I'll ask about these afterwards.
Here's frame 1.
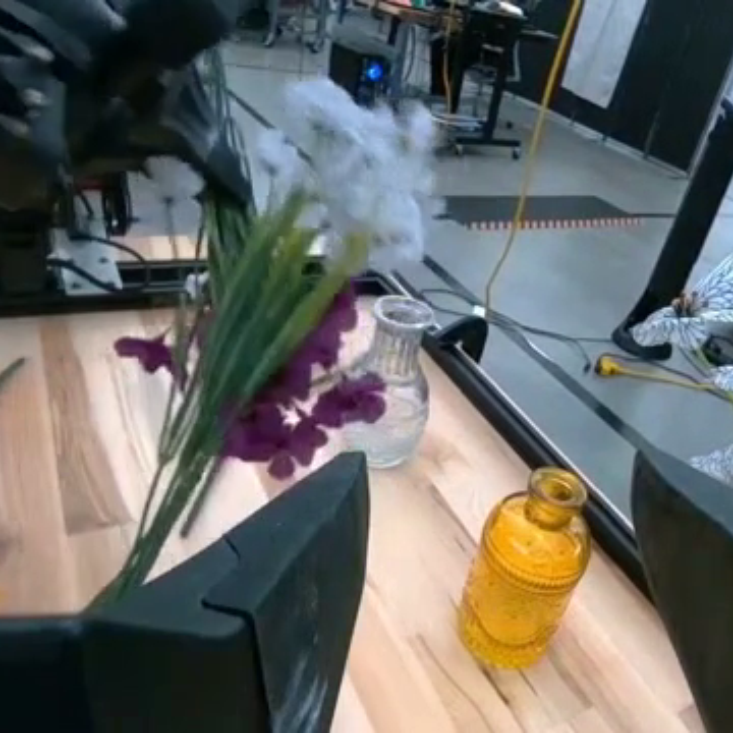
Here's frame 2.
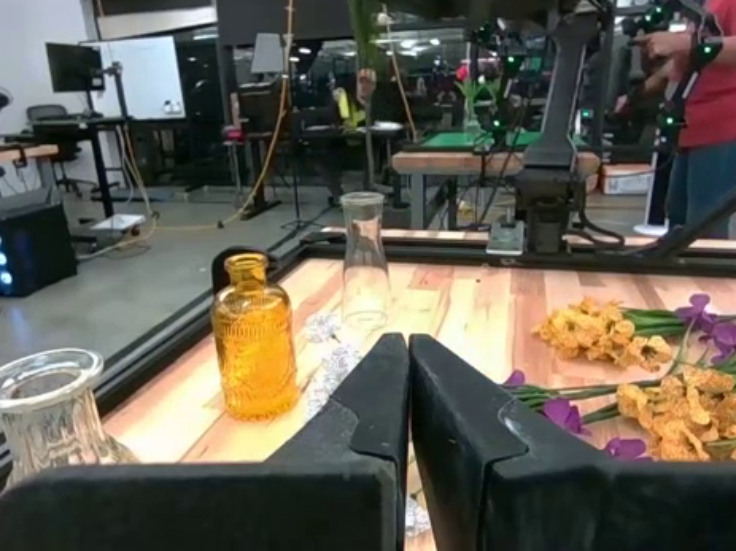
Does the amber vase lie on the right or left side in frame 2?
left

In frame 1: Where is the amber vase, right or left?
right

